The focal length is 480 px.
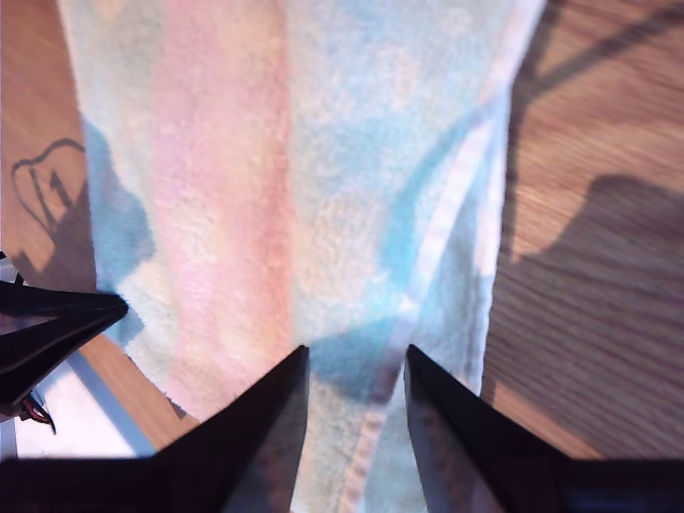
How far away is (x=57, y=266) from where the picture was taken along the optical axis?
1.157 feet

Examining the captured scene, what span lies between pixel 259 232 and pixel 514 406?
4.20 inches

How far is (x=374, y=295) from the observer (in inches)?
5.88

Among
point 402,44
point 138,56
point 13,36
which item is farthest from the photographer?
point 13,36

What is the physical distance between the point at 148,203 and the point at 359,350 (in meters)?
0.135

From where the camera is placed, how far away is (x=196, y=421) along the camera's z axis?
266 millimetres

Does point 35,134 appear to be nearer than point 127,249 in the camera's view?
No

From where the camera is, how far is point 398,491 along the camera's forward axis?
0.162 m

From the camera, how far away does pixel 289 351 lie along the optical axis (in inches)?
7.27

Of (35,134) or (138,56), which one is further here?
(35,134)

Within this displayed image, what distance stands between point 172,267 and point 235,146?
7.9 centimetres

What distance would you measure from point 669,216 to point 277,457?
0.093m

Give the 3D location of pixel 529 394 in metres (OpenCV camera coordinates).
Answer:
(0.048, 0.036, 0.130)

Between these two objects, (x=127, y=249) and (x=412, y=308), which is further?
(x=127, y=249)

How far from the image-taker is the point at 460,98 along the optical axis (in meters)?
0.120

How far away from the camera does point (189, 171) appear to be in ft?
0.665

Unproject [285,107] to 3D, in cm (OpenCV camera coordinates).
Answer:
(-2.0, -4.9, 15.5)

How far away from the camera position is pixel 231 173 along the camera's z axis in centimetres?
18.6

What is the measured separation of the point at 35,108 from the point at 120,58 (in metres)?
0.137

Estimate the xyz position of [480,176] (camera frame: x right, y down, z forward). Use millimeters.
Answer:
(33, -21, 122)

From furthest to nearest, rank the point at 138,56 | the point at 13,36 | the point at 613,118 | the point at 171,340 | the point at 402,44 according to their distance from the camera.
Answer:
the point at 13,36
the point at 171,340
the point at 138,56
the point at 402,44
the point at 613,118

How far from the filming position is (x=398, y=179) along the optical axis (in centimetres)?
13.6

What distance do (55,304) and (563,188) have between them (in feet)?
0.878
